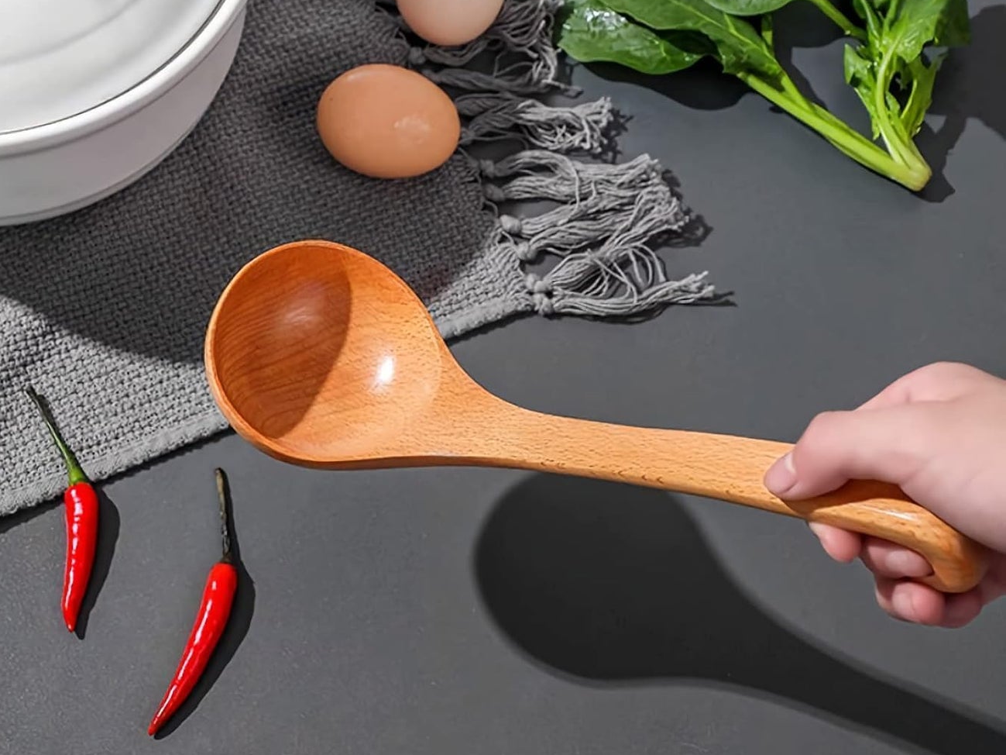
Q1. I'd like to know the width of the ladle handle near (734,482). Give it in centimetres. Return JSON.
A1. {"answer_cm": 2}

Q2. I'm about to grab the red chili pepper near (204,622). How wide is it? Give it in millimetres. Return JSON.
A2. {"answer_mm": 11}

